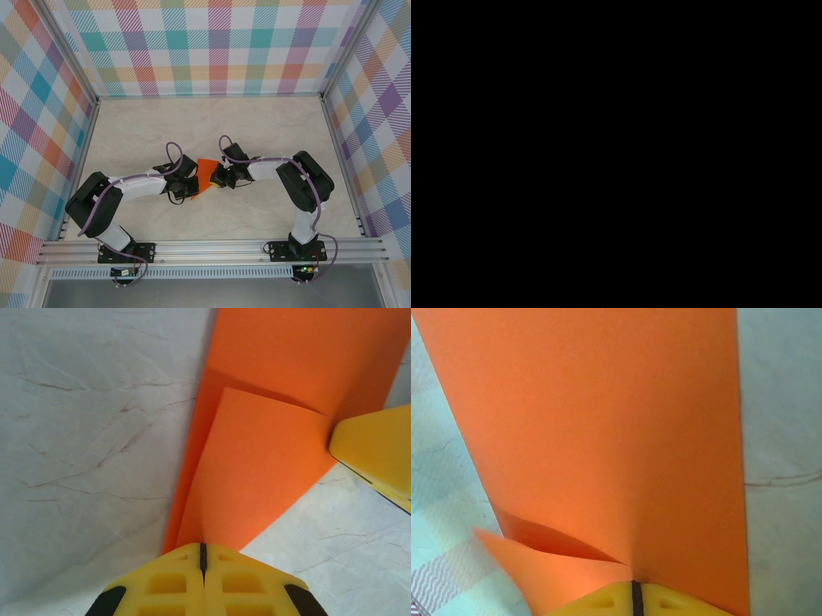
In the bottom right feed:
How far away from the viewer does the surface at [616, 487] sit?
8.2cm.

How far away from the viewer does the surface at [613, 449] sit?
7.6cm.

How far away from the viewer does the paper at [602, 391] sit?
7.1cm.

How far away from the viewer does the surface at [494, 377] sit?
9.9cm.

